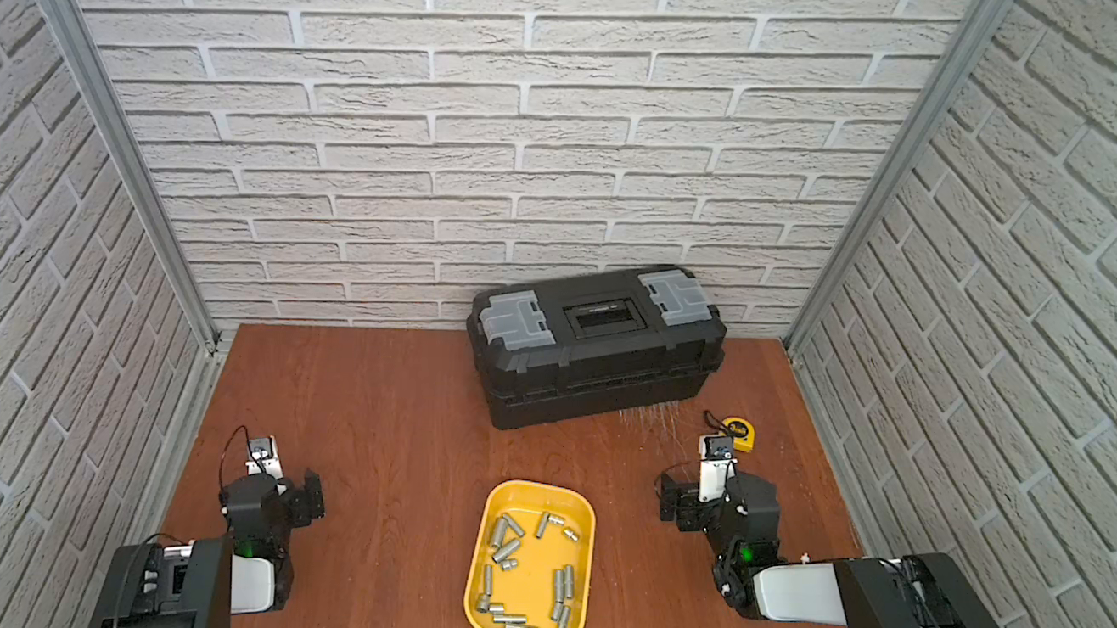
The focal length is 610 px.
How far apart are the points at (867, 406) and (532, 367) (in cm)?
59.4
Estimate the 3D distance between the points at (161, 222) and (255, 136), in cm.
23.6
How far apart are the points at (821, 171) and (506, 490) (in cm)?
72.6
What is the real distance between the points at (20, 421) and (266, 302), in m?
0.532
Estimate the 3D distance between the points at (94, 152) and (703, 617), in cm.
111.5
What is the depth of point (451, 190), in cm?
102.4
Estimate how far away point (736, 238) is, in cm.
110.2
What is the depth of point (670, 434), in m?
1.092
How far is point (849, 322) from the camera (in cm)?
110.6
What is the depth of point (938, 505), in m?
0.891
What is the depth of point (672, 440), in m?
1.090
